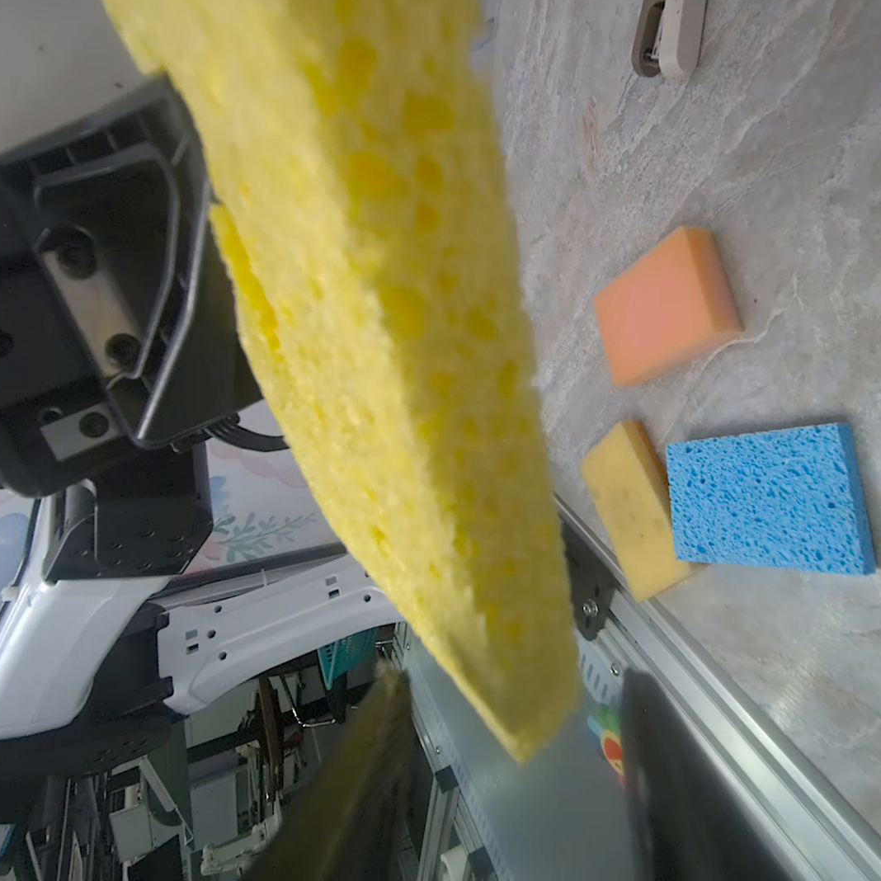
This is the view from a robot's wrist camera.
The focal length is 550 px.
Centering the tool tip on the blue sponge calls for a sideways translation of 15.5 cm right.
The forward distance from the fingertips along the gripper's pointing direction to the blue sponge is 20.6 cm.
